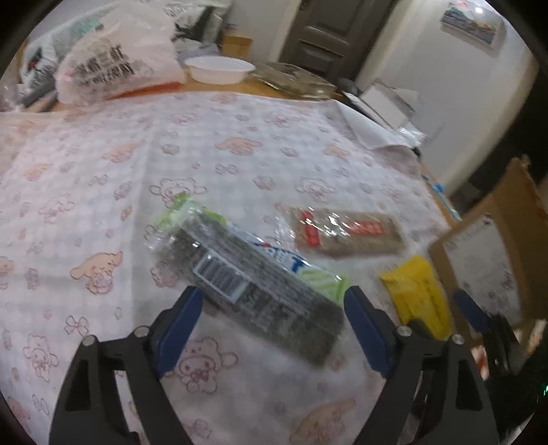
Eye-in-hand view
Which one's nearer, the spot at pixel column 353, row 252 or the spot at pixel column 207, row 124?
spot at pixel column 353, row 252

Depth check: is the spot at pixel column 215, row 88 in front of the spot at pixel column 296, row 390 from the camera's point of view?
no

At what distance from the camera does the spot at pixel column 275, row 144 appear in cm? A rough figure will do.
23

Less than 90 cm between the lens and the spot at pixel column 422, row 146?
no

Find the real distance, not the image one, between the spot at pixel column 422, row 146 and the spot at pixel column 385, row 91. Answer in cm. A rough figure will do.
148

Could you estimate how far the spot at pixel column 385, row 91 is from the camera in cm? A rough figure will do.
29

